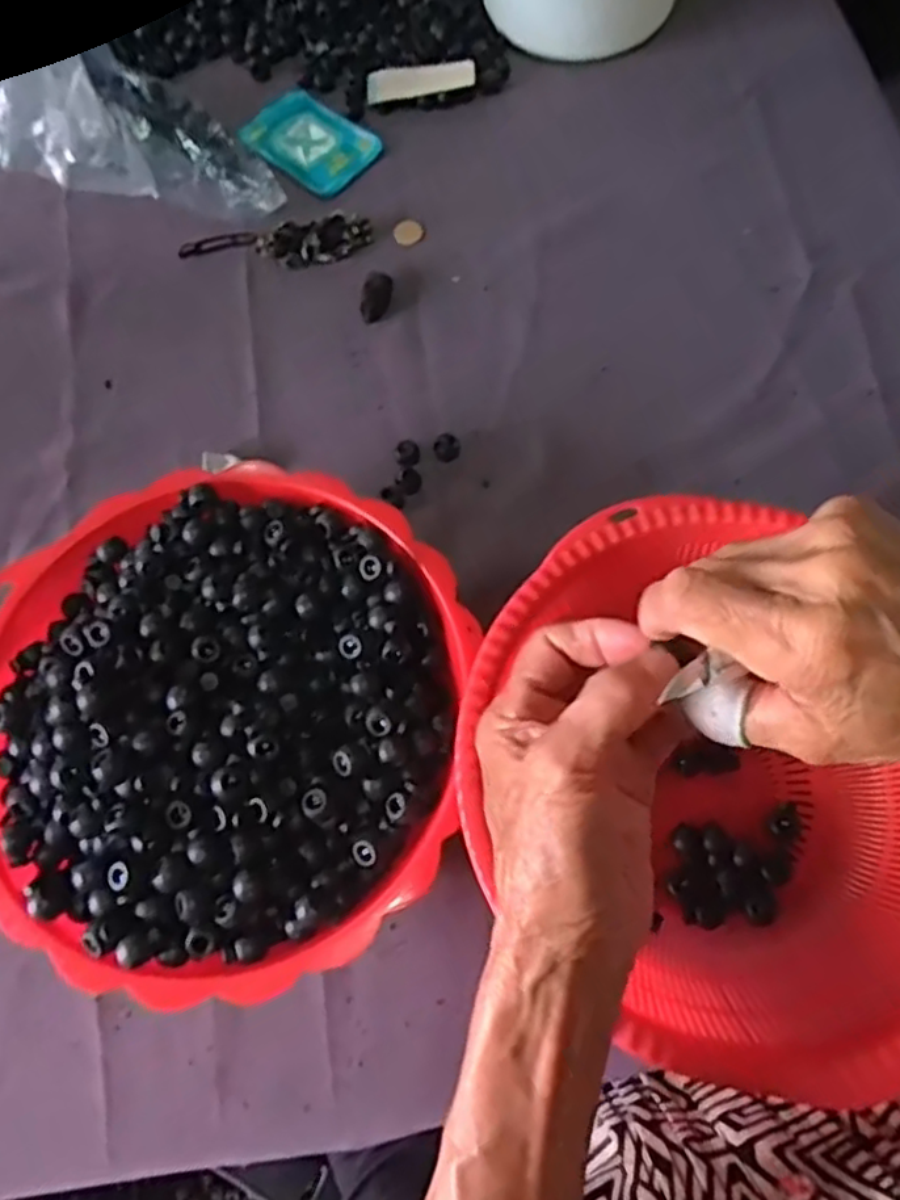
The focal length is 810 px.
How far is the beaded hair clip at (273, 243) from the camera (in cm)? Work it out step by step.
Opposite edges: (180, 259), (371, 223)
Physical span: about 13.3 cm
Apparent span = sqrt((371 - 180)^2 + (259 - 223)^2) = 194 px
Distance from the camera = focal length * physical span / apparent span = 810 * 13.3 / 194 = 55.5 cm
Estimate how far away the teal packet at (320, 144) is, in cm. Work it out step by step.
Opposite edges: (261, 109), (359, 176)
Physical span: about 8.7 cm
Apparent span = sqrt((359 - 261)^2 + (176 - 109)^2) = 119 px
Distance from the camera = focal length * physical span / apparent span = 810 * 8.7 / 119 = 59.2 cm
